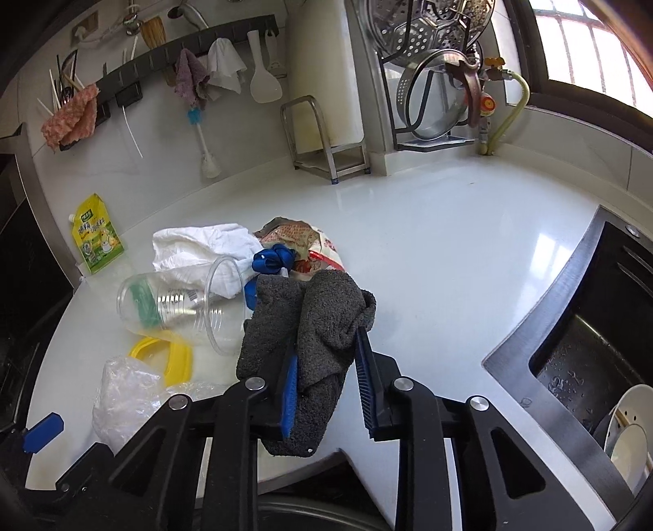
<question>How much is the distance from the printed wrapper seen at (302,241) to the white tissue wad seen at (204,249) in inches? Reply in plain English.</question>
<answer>Measured in 3D, the distance from the printed wrapper seen at (302,241) to the white tissue wad seen at (204,249) is 3.5 inches.</answer>
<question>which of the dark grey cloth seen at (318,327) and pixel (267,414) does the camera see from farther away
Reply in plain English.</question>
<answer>Between the dark grey cloth seen at (318,327) and pixel (267,414), the more distant from the lens is the dark grey cloth seen at (318,327).</answer>
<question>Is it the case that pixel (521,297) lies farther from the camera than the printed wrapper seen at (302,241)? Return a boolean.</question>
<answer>false</answer>
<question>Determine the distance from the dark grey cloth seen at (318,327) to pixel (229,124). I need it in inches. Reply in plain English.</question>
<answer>A straight line from the dark grey cloth seen at (318,327) to pixel (229,124) would be 22.5 inches long.</answer>
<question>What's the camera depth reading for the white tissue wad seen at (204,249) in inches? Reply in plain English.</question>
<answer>The photo places the white tissue wad seen at (204,249) at a depth of 7.9 inches.</answer>
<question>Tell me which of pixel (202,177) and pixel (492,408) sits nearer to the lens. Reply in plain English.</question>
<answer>Looking at pixel (202,177) and pixel (492,408), the camera sits closer to pixel (492,408).</answer>
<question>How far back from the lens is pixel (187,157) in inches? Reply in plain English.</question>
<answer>In camera coordinates, pixel (187,157) has a depth of 18.6 inches.</answer>
